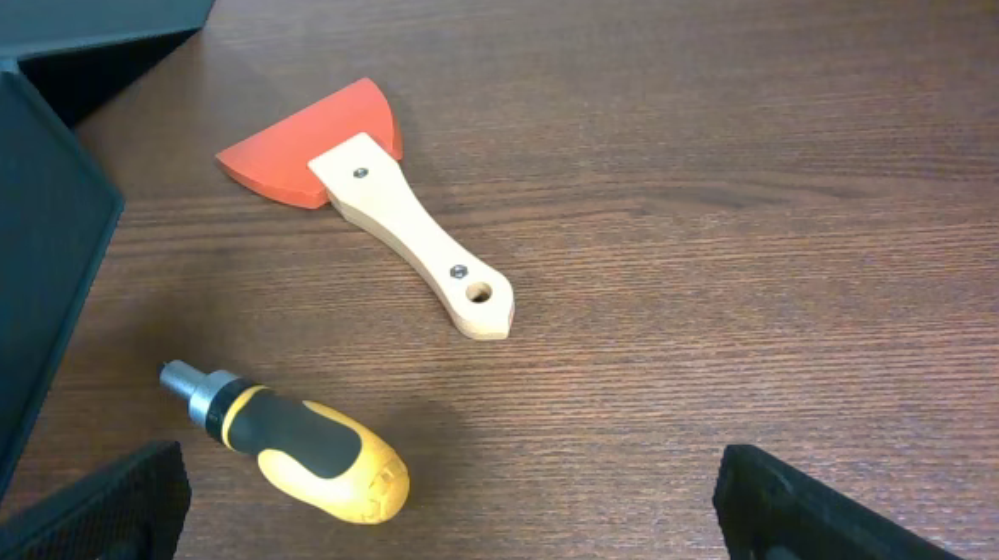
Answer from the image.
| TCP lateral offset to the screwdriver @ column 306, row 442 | 4.6 cm to the left |
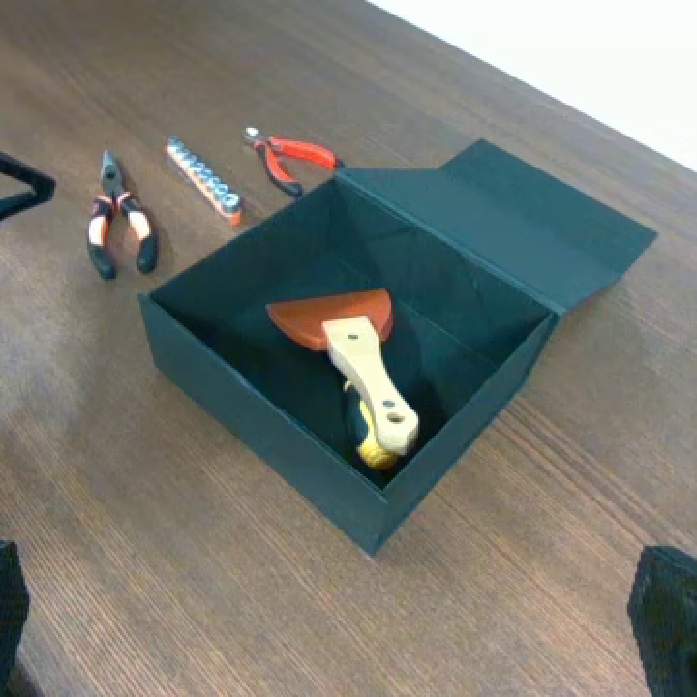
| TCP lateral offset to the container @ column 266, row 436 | 3.9 cm to the left |
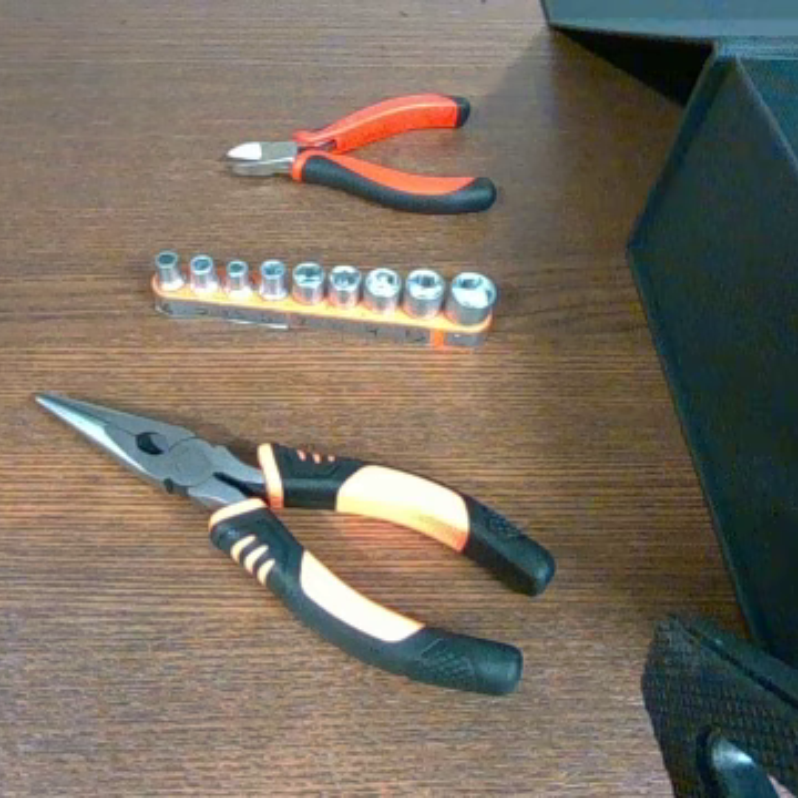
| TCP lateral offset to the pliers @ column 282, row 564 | 0.7 cm to the left |
